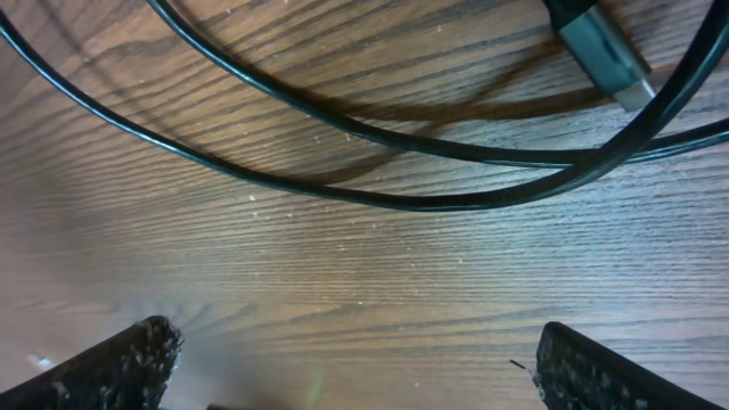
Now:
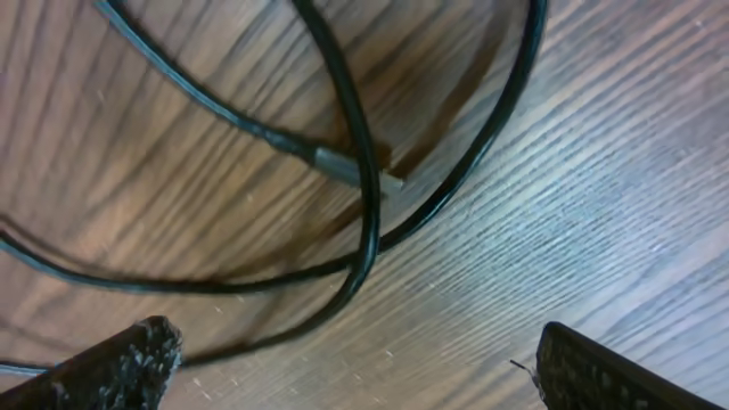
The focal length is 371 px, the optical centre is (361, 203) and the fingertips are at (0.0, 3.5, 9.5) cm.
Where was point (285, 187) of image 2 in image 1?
[489, 37]
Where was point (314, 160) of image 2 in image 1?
[566, 23]
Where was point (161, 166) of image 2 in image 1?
out of view
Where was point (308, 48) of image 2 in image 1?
out of view
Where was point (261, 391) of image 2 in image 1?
[310, 232]
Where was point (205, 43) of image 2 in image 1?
out of view
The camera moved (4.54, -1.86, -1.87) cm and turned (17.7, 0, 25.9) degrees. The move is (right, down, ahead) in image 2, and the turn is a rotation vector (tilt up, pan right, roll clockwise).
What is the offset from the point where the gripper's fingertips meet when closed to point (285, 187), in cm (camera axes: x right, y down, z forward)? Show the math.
In image 1: (489, 37)
Lens distortion: small
Without the rotation = (489, 37) rotated by (-17.7, 0, -25.9) degrees = (423, 124)
Shift in x = 423 - 285 = 138 px
Pixels from centre = 423 - 361 = 62 px
Depth = (focal length * move right - pixels from centre * move ahead) / shift = (371 * 4.54 - 62 * (-1.87)) / 138 = (1684.34 - (-115.94)) / 138 = 1800.28 / 138 = 13.0 cm
Right of the camera = (x - centre x) * depth / focal length = (285 - 361) * 13.0 / 371 = -2.7 cm
Down from the camera = (y - centre y) * depth / focal length = (187 - 203) * 13.0 / 371 = -0.6 cm
From the fingertips = (right, down, depth) - fingertips = (-2.7, -0.6, 13.0) - (0.0, 3.5, 9.5) = (-2.7, -4.1, 3.5) cm
If I closed now, would that point be between the fingertips? no
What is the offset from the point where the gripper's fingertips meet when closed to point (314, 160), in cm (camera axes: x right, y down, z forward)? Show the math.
In image 1: (566, 23)
Lens distortion: small
Without the rotation = (566, 23) rotated by (-17.7, 0, -25.9) degrees = (478, 86)
Shift in x = 478 - 314 = 164 px
Pixels from centre = 478 - 361 = 117 px
Depth = (focal length * move right - pixels from centre * move ahead) / shift = (371 * 4.54 - 117 * (-1.87)) / 164 = (1684.34 - (-218.79)) / 164 = 1903.13 / 164 = 11.6 cm
Right of the camera = (x - centre x) * depth / focal length = (314 - 361) * 11.6 / 371 = -1.5 cm
Down from the camera = (y - centre y) * depth / focal length = (160 - 203) * 11.6 / 371 = -1.3 cm
From the fingertips = (right, down, depth) - fingertips = (-1.5, -1.3, 11.6) - (0.0, 3.5, 9.5) = (-1.5, -4.8, 2.1) cm
If I closed now, would that point be between the fingertips? no
